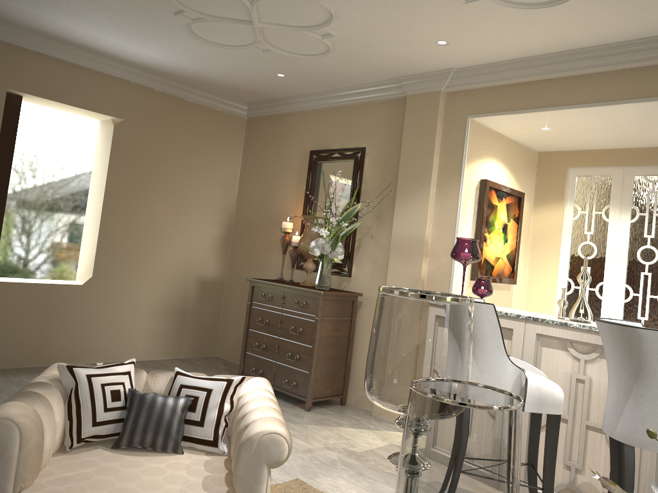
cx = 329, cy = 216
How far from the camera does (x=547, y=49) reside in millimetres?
3308

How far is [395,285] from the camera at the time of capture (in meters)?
3.92

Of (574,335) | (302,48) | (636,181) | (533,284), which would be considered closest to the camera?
(574,335)

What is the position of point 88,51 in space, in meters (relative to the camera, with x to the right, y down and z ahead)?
(-1.82, -1.25, 4.31)

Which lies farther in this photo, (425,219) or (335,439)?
(425,219)

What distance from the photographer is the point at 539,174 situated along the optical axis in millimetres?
4507

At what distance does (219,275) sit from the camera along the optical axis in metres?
5.29

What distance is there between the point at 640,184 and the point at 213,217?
11.4 feet

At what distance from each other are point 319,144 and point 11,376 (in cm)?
279

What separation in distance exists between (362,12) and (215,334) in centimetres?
335

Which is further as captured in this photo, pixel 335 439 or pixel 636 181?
pixel 636 181

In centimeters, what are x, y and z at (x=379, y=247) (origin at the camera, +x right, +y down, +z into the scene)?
(37, 23, 414)

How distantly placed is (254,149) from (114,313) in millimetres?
1887

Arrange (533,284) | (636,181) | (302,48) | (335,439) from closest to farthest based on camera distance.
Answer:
1. (335,439)
2. (302,48)
3. (636,181)
4. (533,284)

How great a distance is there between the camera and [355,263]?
4.28 m

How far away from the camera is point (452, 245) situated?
12.2 ft

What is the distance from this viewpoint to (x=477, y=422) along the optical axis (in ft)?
3.43

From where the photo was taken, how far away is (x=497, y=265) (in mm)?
4035

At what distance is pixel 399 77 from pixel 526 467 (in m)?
2.63

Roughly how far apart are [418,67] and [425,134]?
0.46 metres

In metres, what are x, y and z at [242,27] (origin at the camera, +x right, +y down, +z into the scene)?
(-0.53, -1.15, 3.48)

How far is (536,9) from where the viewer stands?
2747 mm

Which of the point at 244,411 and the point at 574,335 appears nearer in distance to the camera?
the point at 244,411
